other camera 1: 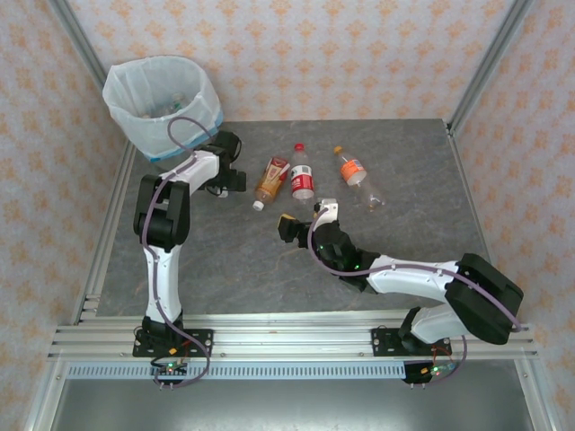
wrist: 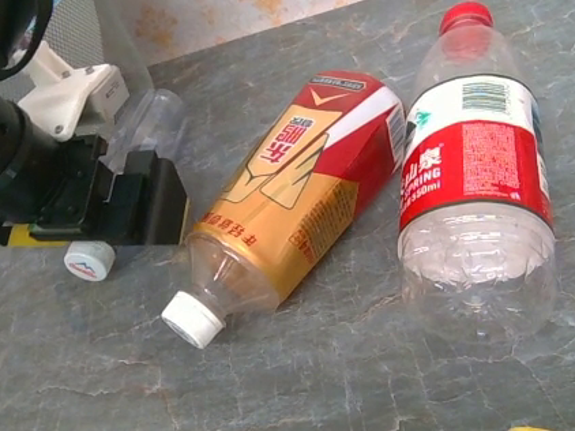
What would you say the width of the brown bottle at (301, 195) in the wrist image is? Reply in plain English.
Roughly 66 mm.
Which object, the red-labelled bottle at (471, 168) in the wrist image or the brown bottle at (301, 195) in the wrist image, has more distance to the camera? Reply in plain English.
Probably the brown bottle.
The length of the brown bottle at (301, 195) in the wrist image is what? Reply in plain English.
Best guess, 182 mm.
